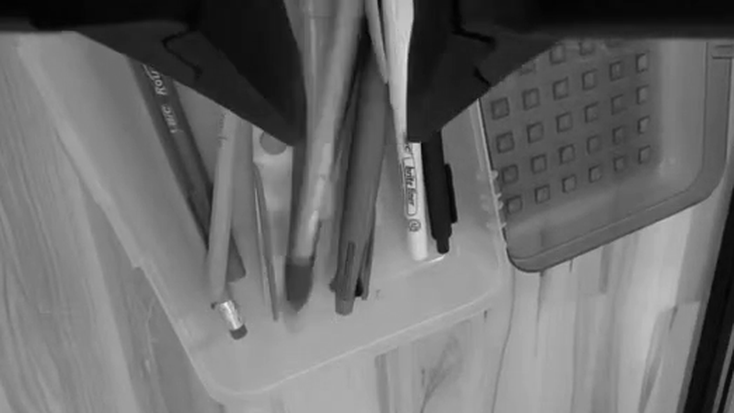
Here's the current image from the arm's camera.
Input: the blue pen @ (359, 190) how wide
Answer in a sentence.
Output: Width-wise, the blue pen @ (359, 190) comes in at 0.014 m.
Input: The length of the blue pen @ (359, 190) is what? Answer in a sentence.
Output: The maximum extent of the blue pen @ (359, 190) is roughly 0.110 m.
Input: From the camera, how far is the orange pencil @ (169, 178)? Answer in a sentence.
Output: The distance between the lens and the orange pencil @ (169, 178) is 0.162 m.
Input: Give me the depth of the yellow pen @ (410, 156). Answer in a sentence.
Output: The range from the camera to the yellow pen @ (410, 156) is 0.183 m.
